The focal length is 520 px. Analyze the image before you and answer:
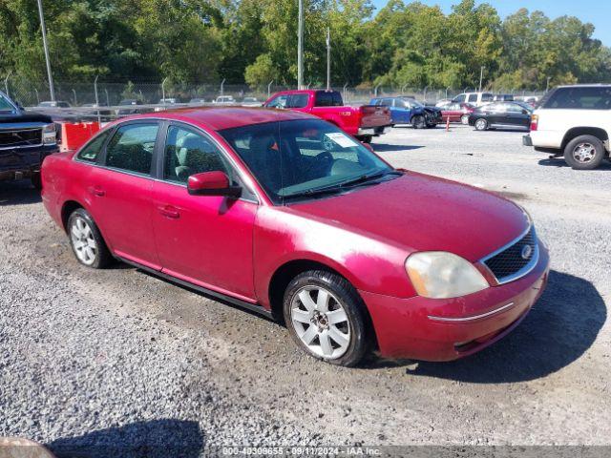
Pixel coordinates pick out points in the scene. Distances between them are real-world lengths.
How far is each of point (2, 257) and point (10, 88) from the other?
31870mm

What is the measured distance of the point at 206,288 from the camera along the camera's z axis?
4.06 metres

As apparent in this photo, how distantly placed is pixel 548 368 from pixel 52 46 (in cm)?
4450

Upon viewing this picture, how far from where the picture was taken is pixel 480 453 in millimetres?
2648

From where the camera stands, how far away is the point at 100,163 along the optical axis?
15.9 ft

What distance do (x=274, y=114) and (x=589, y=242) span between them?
3909mm

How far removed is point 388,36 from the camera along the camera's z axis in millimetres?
73750

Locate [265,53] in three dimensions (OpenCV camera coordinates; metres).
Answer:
(-4.48, -19.81, 58.69)

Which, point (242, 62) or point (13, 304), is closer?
point (13, 304)

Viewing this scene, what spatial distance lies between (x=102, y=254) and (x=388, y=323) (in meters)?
3.21

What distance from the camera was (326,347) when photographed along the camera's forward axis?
3404mm

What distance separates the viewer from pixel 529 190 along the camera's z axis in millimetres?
8938

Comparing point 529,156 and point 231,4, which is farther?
point 231,4

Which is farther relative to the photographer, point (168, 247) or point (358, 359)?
point (168, 247)

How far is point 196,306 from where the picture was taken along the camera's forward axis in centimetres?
441

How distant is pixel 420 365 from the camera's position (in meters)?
3.45

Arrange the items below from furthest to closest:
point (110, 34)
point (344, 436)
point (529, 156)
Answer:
1. point (110, 34)
2. point (529, 156)
3. point (344, 436)

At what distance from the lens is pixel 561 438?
9.03 feet

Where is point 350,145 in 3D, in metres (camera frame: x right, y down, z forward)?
(0.40, -0.73, 4.53)

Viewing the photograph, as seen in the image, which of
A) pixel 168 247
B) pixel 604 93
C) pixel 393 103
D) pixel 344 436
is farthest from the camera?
pixel 393 103

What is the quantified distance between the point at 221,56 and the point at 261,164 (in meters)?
55.5

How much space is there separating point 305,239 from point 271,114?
161 cm

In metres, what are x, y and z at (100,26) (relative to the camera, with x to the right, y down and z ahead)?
(-19.24, -19.06, 48.75)
